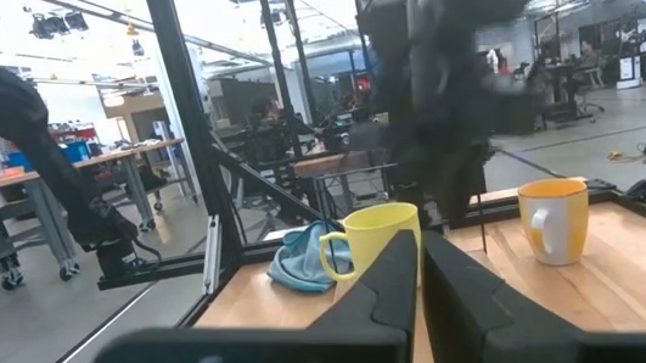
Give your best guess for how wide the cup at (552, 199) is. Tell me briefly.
Measured across, the cup at (552, 199) comes to 0.082 metres.
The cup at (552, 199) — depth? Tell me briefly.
The scene depth at the cup at (552, 199) is 0.513 metres.
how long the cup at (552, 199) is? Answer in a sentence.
In the real world, the longest dimension of the cup at (552, 199) is about 0.124 metres.
